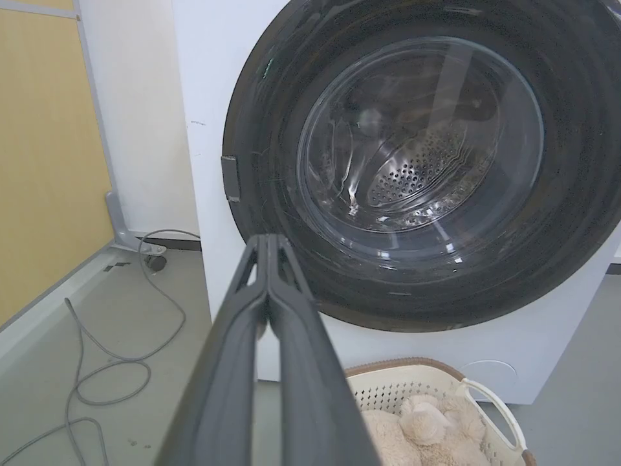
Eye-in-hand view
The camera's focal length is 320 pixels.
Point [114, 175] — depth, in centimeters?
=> Point [114, 175] sits about 103.7 cm away.
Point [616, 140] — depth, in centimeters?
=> Point [616, 140] sits about 36.9 cm away.
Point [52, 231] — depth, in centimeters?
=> Point [52, 231] sits about 79.9 cm away.
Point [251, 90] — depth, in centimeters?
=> Point [251, 90] sits about 36.4 cm away.
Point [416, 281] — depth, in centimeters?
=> Point [416, 281] sits about 48.9 cm away.
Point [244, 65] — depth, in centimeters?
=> Point [244, 65] sits about 35.7 cm away.
